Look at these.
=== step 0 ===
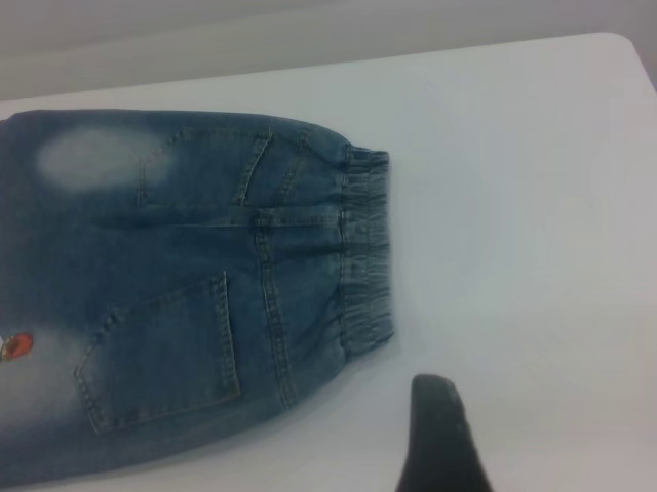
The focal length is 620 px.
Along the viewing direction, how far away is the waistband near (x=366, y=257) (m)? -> 0.525 metres
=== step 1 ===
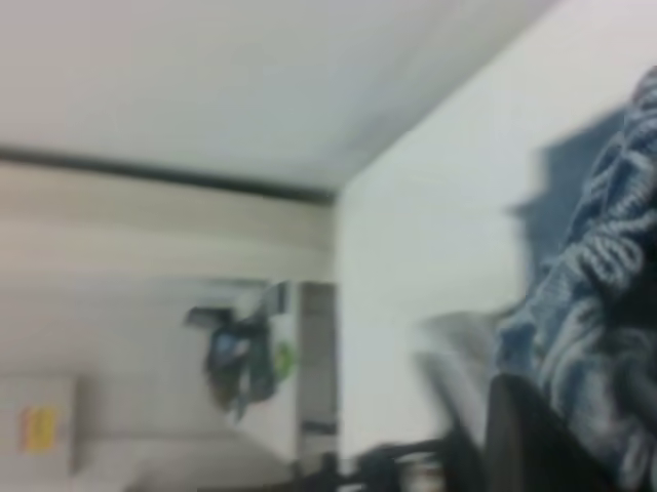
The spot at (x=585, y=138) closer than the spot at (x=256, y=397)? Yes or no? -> yes
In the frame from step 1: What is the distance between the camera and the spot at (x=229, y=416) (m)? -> 2.880 metres
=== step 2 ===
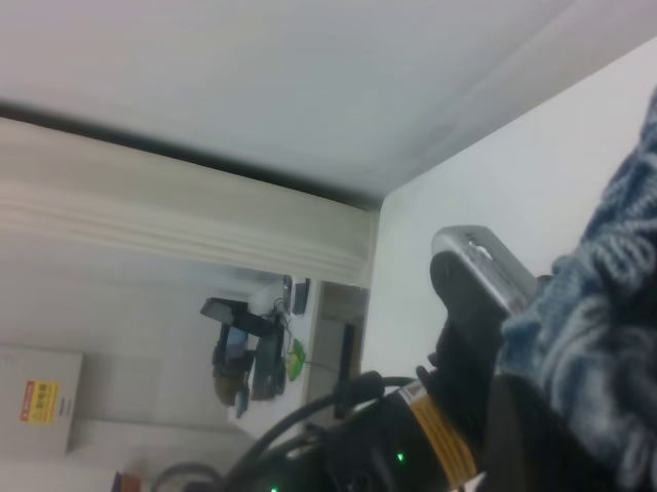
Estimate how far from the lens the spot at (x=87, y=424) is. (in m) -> 2.970 metres
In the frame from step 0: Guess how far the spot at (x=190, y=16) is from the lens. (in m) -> 0.759 metres
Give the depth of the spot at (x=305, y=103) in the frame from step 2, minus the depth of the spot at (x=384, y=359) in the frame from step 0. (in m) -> 0.319 metres
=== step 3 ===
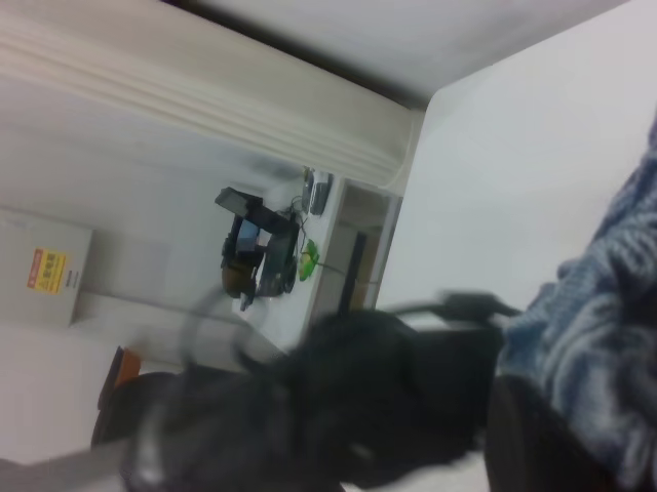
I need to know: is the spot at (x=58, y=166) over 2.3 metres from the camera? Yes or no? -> yes
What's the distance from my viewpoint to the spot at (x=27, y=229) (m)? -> 2.937 metres
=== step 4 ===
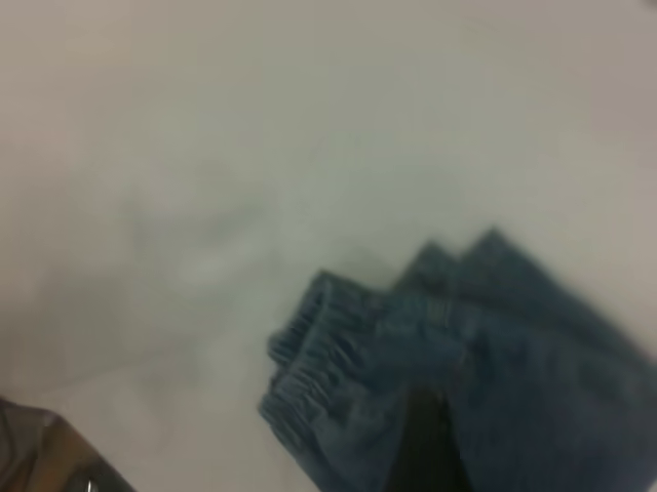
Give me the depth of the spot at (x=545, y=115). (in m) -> 0.518 metres
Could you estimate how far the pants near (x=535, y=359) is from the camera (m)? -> 0.485 metres
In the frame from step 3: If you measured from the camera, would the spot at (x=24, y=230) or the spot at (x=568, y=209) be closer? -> the spot at (x=568, y=209)
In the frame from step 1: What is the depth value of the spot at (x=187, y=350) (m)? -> 3.123 metres
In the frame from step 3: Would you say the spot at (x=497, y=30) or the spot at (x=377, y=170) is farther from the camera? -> the spot at (x=377, y=170)
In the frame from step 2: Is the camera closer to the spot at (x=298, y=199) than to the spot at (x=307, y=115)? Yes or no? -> no
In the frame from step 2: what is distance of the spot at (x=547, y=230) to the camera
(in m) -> 0.584 metres
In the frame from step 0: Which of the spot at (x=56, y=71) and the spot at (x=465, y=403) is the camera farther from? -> the spot at (x=56, y=71)
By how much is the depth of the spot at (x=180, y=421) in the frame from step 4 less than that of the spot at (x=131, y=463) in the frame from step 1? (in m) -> 2.465 metres
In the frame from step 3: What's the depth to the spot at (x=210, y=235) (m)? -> 3.107 metres
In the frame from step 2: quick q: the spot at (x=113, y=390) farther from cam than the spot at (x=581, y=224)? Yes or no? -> yes
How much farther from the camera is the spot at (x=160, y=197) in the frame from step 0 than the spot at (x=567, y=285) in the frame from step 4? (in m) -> 0.109 metres
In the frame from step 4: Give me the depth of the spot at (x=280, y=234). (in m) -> 0.532 metres
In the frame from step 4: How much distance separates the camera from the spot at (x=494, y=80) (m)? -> 0.527 metres
